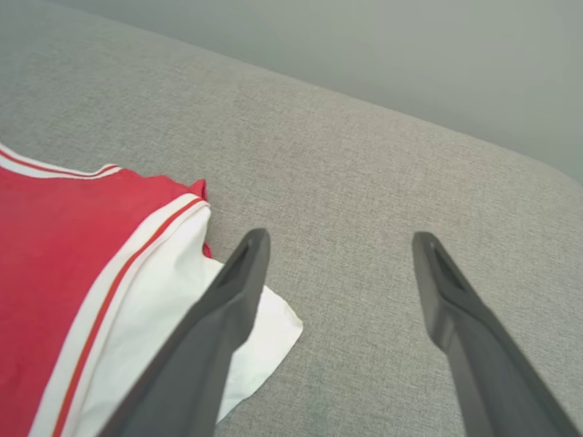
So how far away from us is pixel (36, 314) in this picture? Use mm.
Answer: 197 mm.
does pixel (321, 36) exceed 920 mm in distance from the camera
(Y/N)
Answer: N.
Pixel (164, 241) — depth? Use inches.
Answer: 8.7 in.
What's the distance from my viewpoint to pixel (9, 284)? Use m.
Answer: 0.207 m.
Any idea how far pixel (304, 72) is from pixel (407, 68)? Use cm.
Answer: 16.9 cm.
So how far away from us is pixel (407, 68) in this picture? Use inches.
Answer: 19.7 in.
